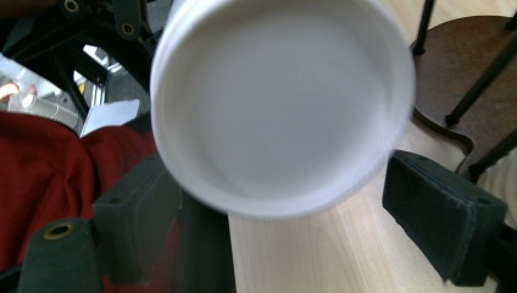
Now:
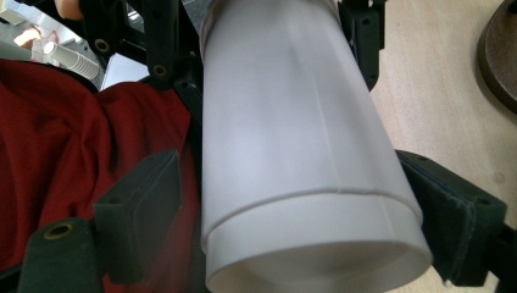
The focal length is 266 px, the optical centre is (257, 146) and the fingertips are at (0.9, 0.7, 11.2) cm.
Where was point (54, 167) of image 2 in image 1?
[36, 206]
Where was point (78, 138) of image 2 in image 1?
[62, 177]
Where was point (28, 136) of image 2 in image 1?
[12, 176]
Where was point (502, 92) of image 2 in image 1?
[428, 121]
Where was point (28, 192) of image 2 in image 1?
[9, 230]
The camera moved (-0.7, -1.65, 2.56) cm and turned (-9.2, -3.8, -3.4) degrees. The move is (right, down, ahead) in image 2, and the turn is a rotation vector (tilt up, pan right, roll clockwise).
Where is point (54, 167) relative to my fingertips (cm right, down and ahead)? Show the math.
Match in image 1: (36, 206)
Lens distortion: small
With the camera's turn undone = (36, 206) rotated by (9.2, 3.8, 3.4) degrees = (66, 149)
Shift in y = 149 - 167 = -18 px
Pixels from centre = 149 - 146 = 3 px
Depth = (focal length * move down - pixels from centre * move ahead) / shift = (266 * (-1.65) - 3 * 2.56) / (-18) = (-438.9 - 7.68) / (-18) = -446.58 / (-18) = 24.8 cm
Right of the camera: about -19.2 cm
Down from the camera: about 2.1 cm
Offset = (right, down, depth) - fingertips = (-19.2, 2.1, 24.8) - (0.9, 0.7, 11.2) = (-20.1, 1.4, 13.6) cm
Between the fingers? no
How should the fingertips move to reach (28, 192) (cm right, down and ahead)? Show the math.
Match in image 1: (9, 230)
Lens distortion: small
With the camera's turn undone = (9, 230) rotated by (9.2, 3.8, 3.4) degrees = (44, 169)
Shift in y = 169 - 192 = -23 px
Pixels from centre = 169 - 146 = 23 px
Depth = (focal length * move down - pixels from centre * move ahead) / shift = (266 * (-1.65) - 23 * 2.56) / (-23) = (-438.9 - 58.88) / (-23) = -497.78 / (-23) = 21.6 cm
Right of the camera: about -18.8 cm
Down from the camera: about 3.8 cm
Offset = (right, down, depth) - fingertips = (-18.8, 3.8, 21.6) - (0.9, 0.7, 11.2) = (-19.7, 3.1, 10.4) cm
Between the fingers? no
